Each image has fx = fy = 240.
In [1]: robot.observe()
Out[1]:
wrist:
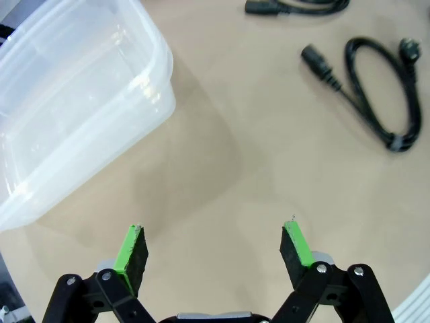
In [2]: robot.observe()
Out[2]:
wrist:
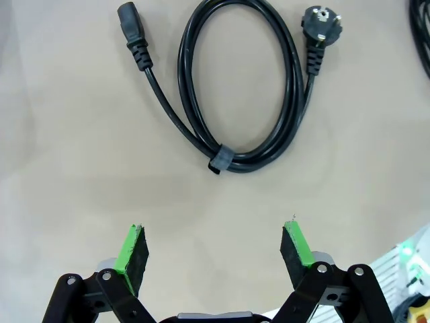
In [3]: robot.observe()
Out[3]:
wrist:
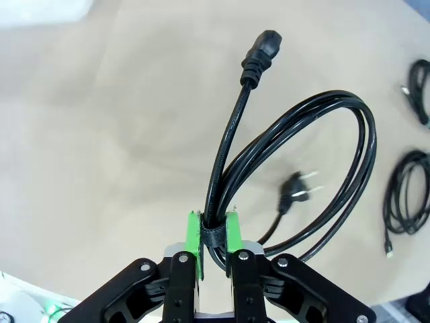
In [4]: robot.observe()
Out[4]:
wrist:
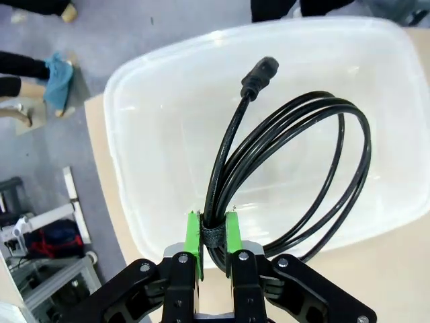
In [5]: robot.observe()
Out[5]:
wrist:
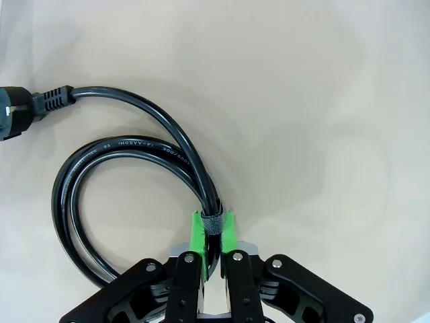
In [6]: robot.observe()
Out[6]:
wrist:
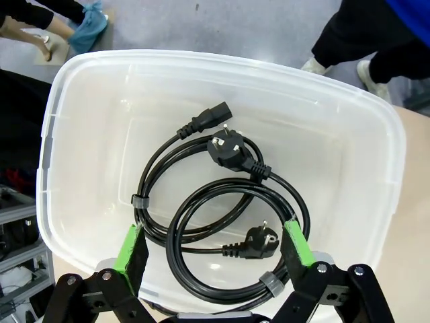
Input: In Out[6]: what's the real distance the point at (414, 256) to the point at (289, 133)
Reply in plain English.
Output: Between the point at (414, 256) and the point at (289, 133), the distance is 27.1 centimetres.
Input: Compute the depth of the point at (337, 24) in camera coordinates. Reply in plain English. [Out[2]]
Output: The point at (337, 24) lies at roughly 16.1 centimetres from the camera.
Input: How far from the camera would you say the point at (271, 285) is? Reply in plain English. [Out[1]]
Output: The point at (271, 285) is at a depth of 24.9 centimetres.
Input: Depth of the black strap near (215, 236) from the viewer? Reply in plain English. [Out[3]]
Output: The range from the camera to the black strap near (215, 236) is 15.3 centimetres.
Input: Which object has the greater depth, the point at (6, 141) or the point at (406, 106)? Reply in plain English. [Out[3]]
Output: Between the point at (6, 141) and the point at (406, 106), the object deeper in the scene is the point at (406, 106).
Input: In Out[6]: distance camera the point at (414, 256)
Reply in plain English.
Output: The distance between the lens and the point at (414, 256) is 25.3 centimetres.
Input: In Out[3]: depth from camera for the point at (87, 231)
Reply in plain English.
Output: The distance from the camera to the point at (87, 231) is 27.4 centimetres.
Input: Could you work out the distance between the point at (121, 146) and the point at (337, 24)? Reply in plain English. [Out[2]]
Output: The distance separating the point at (121, 146) and the point at (337, 24) is roughly 21.7 centimetres.
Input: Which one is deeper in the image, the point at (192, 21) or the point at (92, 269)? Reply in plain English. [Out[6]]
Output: Seen from the camera, of the point at (92, 269) and the point at (192, 21) the further one is the point at (192, 21).
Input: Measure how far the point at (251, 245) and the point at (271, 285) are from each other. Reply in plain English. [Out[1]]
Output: Between the point at (251, 245) and the point at (271, 285), the distance is 5.4 centimetres.
